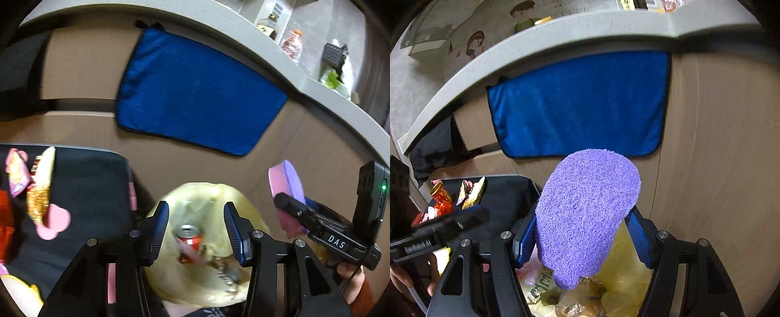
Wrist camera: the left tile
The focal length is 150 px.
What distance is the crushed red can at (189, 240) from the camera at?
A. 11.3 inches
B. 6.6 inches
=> A
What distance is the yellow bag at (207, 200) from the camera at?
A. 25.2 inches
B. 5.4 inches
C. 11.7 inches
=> C
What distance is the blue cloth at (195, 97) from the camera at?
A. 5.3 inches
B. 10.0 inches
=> B
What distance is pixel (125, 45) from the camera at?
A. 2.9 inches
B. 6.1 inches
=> B
